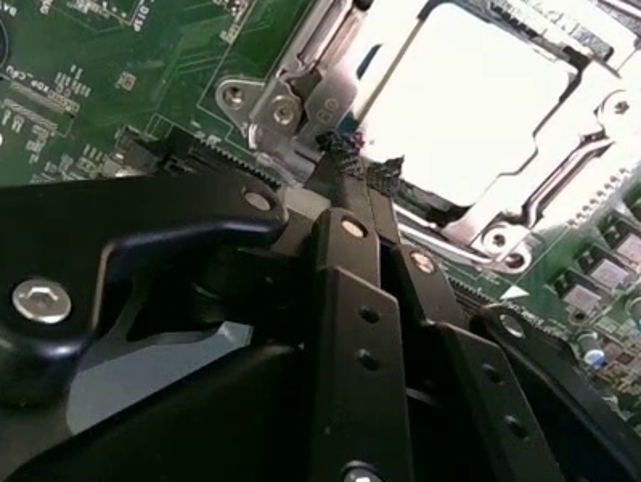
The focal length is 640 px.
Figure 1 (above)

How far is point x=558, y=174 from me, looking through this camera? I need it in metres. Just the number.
0.168
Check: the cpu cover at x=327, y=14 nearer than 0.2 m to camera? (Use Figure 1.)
yes
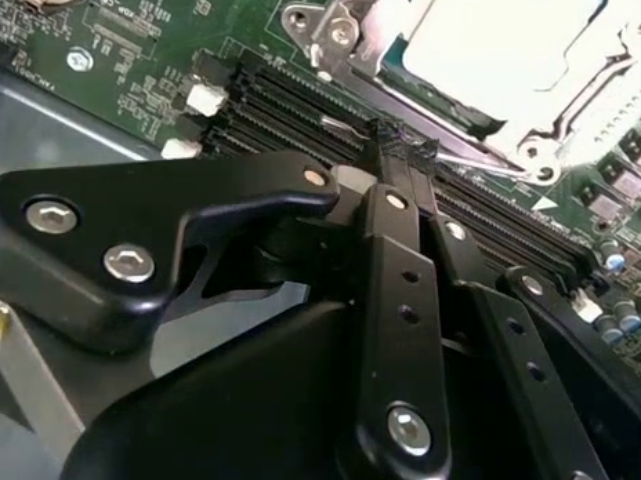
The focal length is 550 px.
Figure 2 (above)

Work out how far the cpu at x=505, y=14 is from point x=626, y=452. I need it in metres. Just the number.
0.109
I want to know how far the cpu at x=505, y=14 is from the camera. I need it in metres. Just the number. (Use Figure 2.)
0.141
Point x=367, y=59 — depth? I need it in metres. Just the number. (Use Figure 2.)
0.153
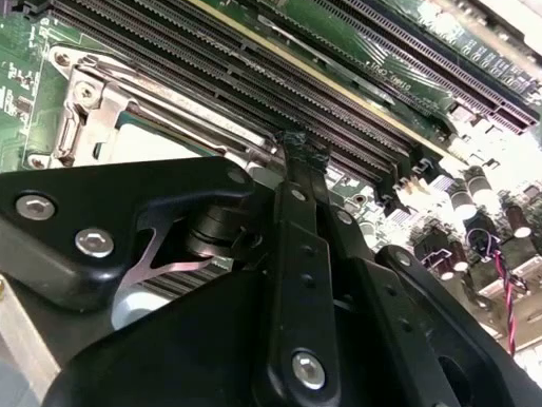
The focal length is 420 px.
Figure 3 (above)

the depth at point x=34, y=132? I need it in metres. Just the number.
0.169
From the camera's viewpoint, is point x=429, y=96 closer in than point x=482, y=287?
yes
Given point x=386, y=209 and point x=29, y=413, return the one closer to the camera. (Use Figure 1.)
point x=29, y=413
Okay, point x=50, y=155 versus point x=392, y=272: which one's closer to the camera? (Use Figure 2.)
point x=392, y=272
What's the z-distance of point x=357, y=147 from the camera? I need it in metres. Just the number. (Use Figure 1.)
0.162
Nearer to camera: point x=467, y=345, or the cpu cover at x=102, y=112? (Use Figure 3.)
point x=467, y=345
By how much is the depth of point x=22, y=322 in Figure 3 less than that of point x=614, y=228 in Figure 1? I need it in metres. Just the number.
0.115
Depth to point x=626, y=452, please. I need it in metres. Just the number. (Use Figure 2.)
0.089
